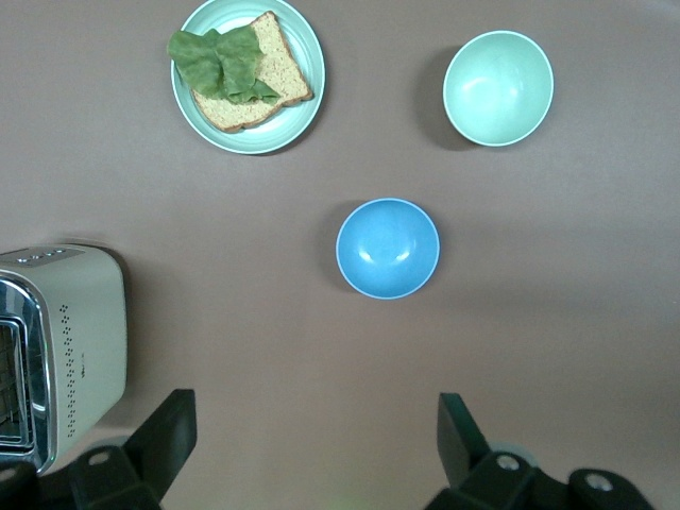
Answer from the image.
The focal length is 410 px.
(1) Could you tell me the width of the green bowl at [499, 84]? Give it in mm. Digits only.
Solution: 134
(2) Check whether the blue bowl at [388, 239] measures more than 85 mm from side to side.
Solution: Yes
